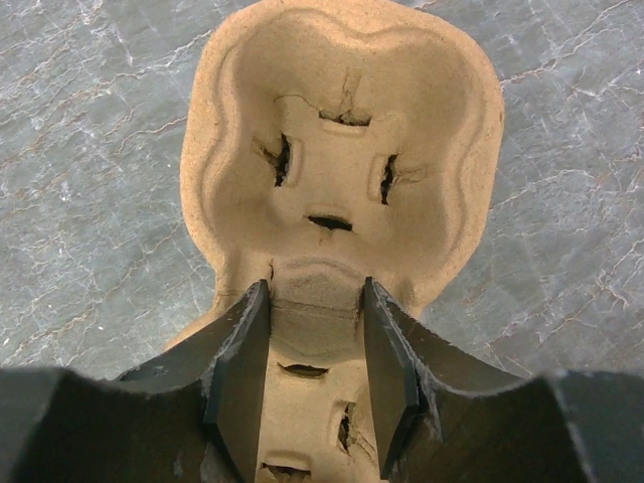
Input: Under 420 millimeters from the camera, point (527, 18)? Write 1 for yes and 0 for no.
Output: 1
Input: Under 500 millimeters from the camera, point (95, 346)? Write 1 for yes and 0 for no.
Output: 1
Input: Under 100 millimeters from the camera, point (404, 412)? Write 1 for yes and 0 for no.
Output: 1
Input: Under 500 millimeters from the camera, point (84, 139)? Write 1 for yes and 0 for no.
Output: 1
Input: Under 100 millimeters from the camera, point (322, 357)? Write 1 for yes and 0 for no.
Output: 0
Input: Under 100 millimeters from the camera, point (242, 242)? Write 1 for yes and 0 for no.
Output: 0
